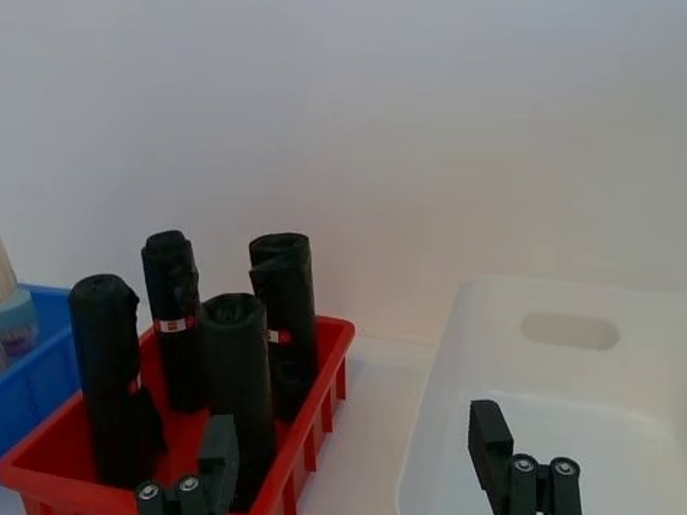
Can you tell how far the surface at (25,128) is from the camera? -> Approx. 25.2 inches
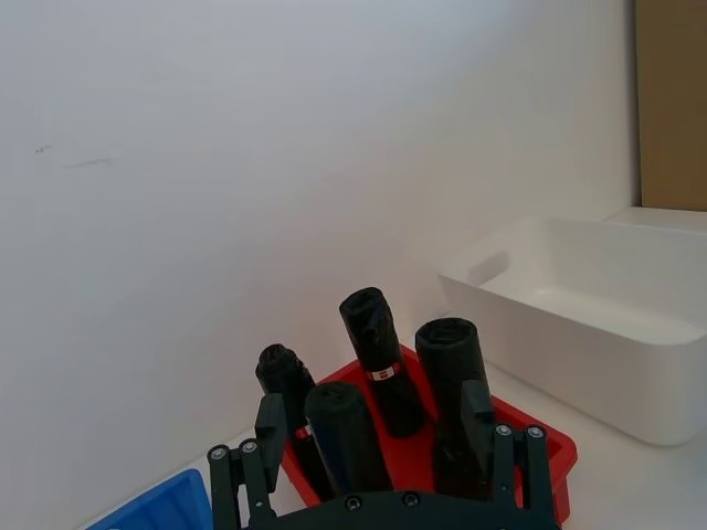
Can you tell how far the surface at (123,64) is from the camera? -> Approx. 16.2 inches
